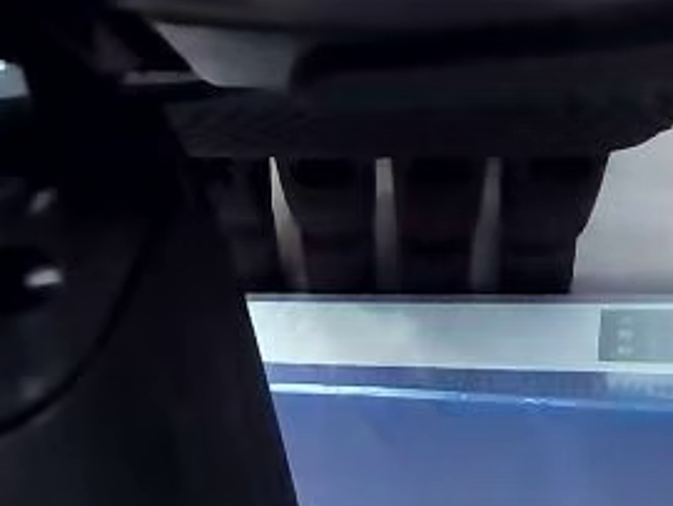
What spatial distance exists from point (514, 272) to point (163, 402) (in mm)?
111

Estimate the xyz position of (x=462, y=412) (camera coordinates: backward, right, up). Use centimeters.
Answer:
(-13.9, 2.4, -3.0)

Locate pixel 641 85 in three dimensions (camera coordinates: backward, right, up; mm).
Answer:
(-62, 24, 13)

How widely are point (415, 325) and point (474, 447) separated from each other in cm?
2.7

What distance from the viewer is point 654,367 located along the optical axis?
0.135 m

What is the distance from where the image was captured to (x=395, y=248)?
0.503 feet

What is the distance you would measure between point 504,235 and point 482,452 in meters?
0.042

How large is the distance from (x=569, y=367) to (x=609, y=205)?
1.46 inches

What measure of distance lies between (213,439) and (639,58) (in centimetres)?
4.4

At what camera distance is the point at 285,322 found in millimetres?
151

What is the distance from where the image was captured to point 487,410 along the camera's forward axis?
0.451ft

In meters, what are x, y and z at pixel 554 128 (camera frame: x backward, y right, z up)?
(-0.074, 0.021, 0.012)

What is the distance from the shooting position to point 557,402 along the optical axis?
134mm

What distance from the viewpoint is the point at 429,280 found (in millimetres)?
156

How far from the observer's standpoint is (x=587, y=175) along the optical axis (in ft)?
0.410

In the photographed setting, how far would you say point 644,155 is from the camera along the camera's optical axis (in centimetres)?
15.0

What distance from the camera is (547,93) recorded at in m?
0.064
